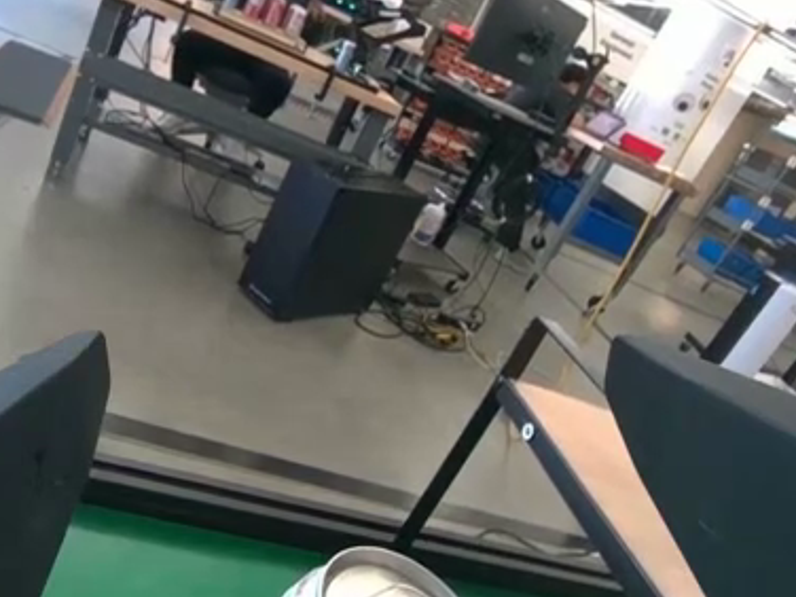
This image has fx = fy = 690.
Say whether the canned beverage seen at (369, 585) is less than 60 cm from the pincer tips. Write 1 for yes and 0 for no.
1
